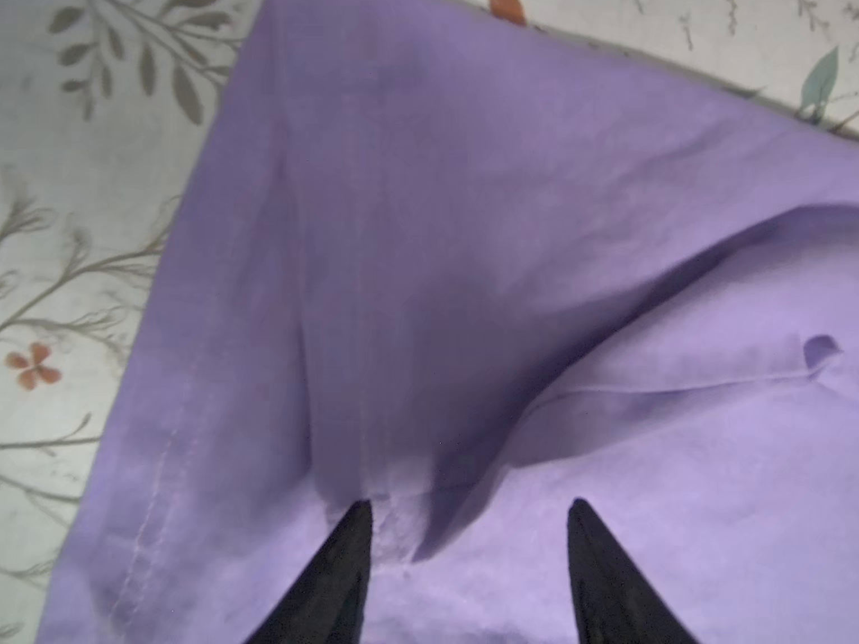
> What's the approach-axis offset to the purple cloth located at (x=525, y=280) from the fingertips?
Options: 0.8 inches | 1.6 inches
1.6 inches
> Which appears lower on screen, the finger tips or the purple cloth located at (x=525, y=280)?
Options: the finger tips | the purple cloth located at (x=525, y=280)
the finger tips
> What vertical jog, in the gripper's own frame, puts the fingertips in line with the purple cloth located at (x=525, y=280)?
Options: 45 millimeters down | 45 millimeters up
45 millimeters up
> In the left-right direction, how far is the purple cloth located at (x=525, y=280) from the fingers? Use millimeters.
18 millimeters right
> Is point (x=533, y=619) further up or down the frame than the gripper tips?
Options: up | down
down
